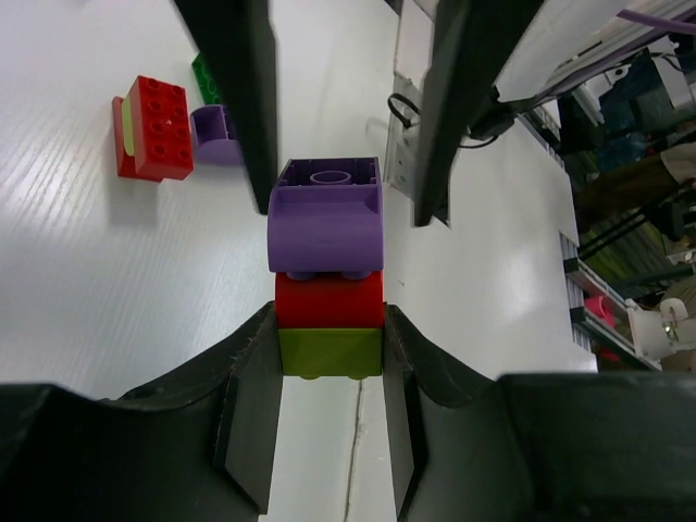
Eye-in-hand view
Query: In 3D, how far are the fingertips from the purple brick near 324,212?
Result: Distance is 44 mm.
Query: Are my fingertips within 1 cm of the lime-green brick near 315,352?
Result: no
